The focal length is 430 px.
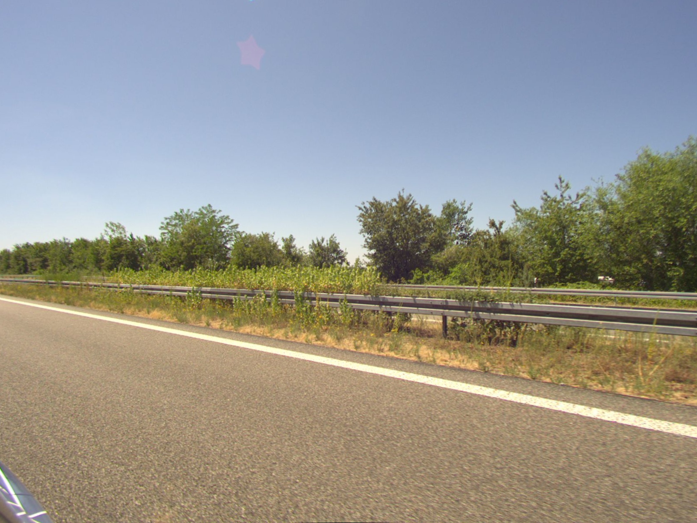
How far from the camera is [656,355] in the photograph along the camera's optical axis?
6080 mm

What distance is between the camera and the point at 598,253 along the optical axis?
2587 cm

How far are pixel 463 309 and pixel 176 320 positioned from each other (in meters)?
7.81

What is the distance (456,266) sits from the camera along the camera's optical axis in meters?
36.1

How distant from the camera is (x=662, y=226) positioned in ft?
72.7

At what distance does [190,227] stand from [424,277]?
3533 centimetres

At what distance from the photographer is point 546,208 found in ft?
93.8

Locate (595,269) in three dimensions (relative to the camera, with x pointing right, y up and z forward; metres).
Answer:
(16.50, -0.51, 29.15)

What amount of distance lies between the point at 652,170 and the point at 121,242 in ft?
229

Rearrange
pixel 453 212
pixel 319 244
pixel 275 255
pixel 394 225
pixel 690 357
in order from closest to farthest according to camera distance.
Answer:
pixel 690 357
pixel 394 225
pixel 453 212
pixel 319 244
pixel 275 255

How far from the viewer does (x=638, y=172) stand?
24.4m

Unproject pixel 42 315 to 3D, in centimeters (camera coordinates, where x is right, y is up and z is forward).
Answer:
(-961, -165, 1363)

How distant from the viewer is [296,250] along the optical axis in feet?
176

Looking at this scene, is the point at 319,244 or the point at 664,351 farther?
the point at 319,244

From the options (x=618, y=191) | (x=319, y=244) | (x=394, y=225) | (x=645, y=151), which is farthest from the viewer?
(x=319, y=244)

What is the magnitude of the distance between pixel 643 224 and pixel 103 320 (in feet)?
87.6

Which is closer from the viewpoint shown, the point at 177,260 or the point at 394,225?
the point at 394,225

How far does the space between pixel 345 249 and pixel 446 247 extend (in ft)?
42.4

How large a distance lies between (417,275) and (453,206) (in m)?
9.24

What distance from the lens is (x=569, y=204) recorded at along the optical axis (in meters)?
29.6

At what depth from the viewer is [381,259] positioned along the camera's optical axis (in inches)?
1390

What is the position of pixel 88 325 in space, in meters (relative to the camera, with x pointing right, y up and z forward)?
(-6.75, -1.60, 11.25)

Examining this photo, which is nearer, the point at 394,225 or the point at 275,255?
the point at 394,225
